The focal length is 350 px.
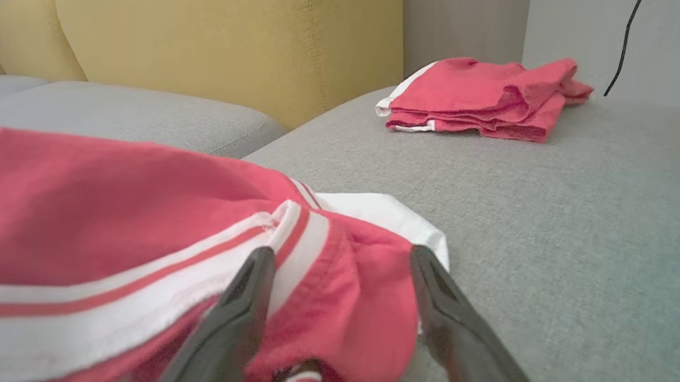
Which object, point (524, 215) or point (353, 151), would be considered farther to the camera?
point (353, 151)

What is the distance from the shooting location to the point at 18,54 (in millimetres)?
1551

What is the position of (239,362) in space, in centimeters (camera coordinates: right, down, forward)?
(-2.2, 3.7, 7.0)

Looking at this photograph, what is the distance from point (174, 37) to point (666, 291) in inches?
35.20

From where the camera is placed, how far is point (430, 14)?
741 mm

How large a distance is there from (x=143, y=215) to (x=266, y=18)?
0.574m

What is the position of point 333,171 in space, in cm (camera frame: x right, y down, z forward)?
(-0.5, -1.5, 28.7)

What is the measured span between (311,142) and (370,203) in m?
0.188

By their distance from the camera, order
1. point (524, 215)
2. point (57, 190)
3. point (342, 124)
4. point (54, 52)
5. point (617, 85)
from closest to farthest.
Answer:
point (57, 190), point (524, 215), point (342, 124), point (617, 85), point (54, 52)

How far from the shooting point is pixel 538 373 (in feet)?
0.413

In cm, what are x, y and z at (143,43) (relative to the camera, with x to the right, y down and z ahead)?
(-48.5, -36.3, 87.6)

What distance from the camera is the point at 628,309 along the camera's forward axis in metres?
0.149

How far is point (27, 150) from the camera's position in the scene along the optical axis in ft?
0.293

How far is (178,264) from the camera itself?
97mm

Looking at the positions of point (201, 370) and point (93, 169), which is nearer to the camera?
point (201, 370)

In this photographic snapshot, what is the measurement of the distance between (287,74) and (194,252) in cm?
57.2

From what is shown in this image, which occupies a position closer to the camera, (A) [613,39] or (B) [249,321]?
(B) [249,321]

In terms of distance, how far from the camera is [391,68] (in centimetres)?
74.9

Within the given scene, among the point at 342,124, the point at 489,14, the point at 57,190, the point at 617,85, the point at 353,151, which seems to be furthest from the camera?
the point at 617,85

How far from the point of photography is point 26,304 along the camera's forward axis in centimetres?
7.1

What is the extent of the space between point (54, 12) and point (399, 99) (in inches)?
54.61

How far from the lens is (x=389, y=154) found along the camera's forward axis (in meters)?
0.302

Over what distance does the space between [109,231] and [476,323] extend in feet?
0.323
